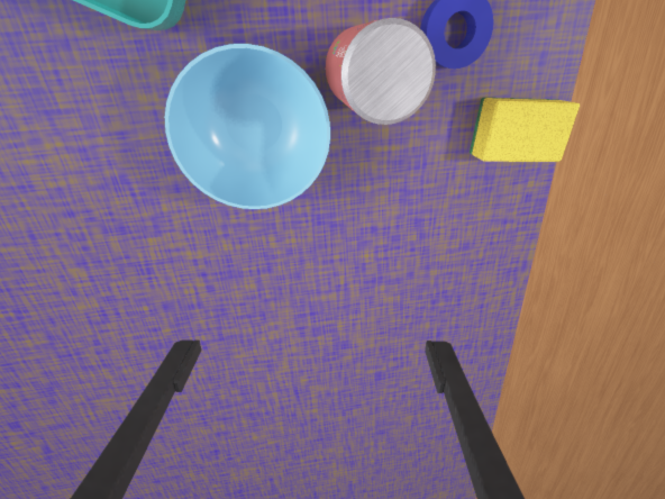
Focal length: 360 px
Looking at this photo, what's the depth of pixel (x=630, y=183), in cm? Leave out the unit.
124.9
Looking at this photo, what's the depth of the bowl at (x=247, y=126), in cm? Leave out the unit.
37.4
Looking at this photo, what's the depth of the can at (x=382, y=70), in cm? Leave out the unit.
26.7
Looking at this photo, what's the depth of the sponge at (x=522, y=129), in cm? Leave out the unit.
38.4
